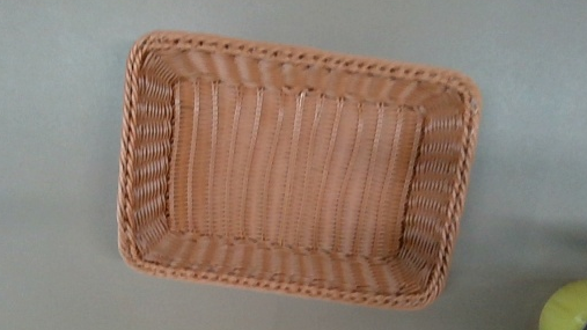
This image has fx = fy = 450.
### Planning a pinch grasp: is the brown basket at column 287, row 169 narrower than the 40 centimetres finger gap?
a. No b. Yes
b

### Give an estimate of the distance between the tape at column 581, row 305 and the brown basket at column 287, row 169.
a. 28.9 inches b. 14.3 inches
b

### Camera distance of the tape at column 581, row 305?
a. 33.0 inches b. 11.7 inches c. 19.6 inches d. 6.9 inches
c

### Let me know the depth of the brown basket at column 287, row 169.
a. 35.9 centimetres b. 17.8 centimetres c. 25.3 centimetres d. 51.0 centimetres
d

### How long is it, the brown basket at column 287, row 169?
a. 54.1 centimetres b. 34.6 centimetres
b

